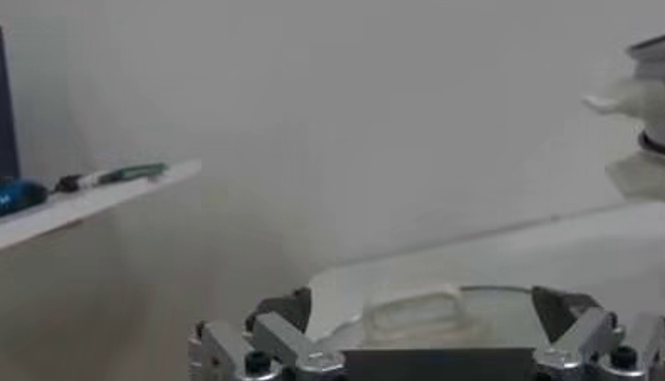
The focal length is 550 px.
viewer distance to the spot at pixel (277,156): 83cm
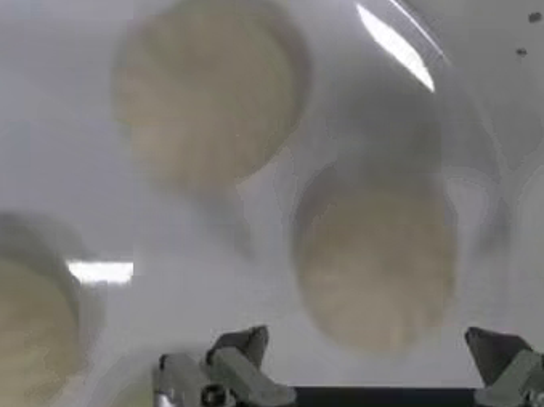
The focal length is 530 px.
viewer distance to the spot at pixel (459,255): 27cm
